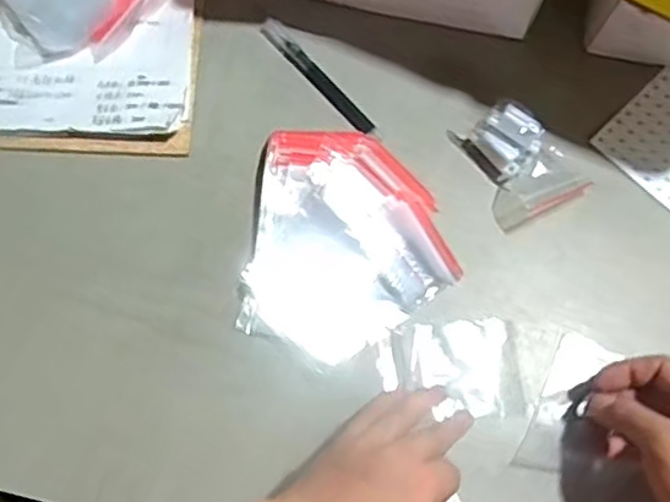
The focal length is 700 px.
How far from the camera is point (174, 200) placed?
51.8 centimetres

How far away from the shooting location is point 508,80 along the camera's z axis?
0.580 meters

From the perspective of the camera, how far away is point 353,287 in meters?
0.494

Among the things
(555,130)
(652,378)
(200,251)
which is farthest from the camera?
(555,130)

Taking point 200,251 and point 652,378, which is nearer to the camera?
point 652,378

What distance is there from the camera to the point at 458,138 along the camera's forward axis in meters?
0.549

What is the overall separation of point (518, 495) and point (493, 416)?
0.053m

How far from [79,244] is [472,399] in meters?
0.305

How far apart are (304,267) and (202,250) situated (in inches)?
3.01

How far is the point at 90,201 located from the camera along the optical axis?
0.515m

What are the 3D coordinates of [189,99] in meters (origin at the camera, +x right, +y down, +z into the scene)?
(-0.112, -0.115, 0.536)

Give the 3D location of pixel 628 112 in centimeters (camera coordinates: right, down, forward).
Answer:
(23.4, -11.0, 57.0)

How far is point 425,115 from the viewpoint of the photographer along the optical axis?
1.818 ft

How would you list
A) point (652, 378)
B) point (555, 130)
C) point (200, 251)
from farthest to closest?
point (555, 130) → point (200, 251) → point (652, 378)

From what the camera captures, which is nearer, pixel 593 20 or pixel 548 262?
pixel 548 262

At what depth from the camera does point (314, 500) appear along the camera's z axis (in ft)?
1.198

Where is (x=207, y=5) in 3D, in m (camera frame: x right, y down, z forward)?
(-0.103, -0.197, 0.568)

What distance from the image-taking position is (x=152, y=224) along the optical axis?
0.514 metres

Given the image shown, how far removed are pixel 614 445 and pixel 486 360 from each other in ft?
0.321

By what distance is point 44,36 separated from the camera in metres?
0.537

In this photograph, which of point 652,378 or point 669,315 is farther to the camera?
point 669,315

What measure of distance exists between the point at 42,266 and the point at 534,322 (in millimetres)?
361

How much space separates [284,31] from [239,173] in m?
0.130
